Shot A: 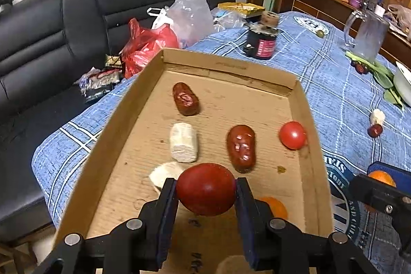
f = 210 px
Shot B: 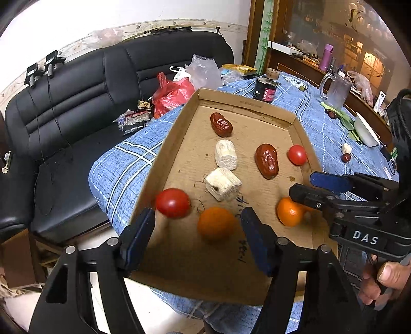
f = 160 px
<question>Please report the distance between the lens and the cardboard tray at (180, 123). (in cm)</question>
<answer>20.9 cm from the camera.</answer>
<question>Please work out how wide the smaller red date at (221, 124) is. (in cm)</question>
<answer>2.6 cm wide.</answer>
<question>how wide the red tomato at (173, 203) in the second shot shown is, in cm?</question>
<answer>Maybe 3.2 cm.</answer>
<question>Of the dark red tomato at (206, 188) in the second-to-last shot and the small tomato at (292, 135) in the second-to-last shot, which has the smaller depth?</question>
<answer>The dark red tomato is nearer the lens.</answer>
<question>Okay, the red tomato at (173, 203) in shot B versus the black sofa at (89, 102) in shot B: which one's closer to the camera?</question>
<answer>The red tomato is the nearer one.</answer>
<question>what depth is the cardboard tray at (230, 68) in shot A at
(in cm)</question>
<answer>Depth: 29.0 cm.</answer>
